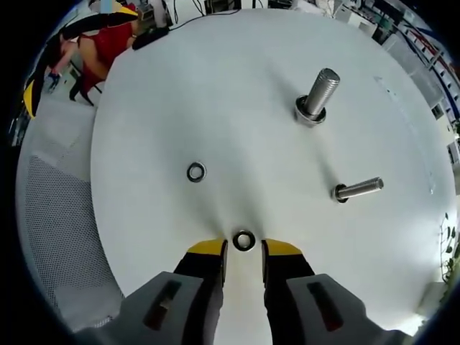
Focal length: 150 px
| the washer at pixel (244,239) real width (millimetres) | 20 |
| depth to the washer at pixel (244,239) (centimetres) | 12.6 |
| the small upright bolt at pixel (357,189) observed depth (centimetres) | 9.6 |
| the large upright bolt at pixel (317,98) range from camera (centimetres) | 11.1 |
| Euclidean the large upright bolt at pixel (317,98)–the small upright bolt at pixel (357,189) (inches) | 3.4 |
